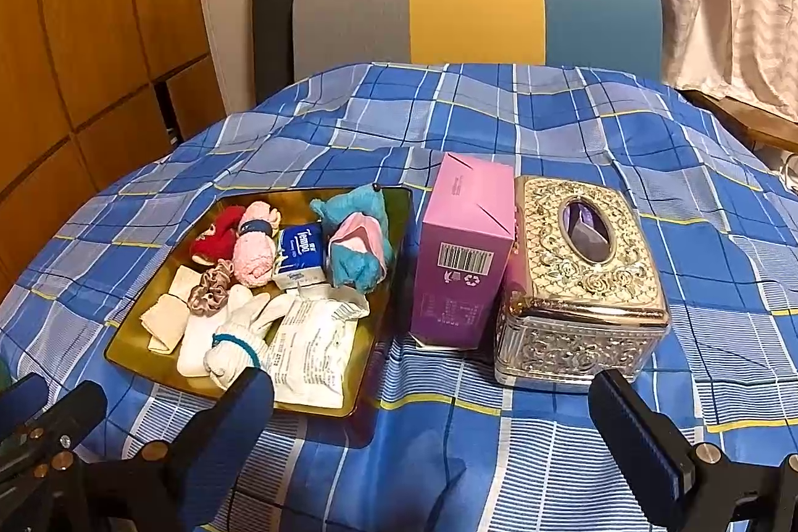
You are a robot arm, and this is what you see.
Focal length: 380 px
Q: From where the camera stands, is the chair or the ornate metal tissue box closer?
1: the chair
2: the ornate metal tissue box
A: 2: the ornate metal tissue box
Q: From where the camera stands, is the tray or the purple carton closer?
1: the purple carton
2: the tray
A: 1: the purple carton
Q: Tell me how wide the purple carton is.
1: 10.7cm
2: 5.6cm
A: 2: 5.6cm
Q: How far is the tray seen at [137, 339] located from the purple carton seen at [465, 252]?
1: 10.8cm
2: 19.3cm
3: 34.5cm
4: 6.1cm
A: 3: 34.5cm
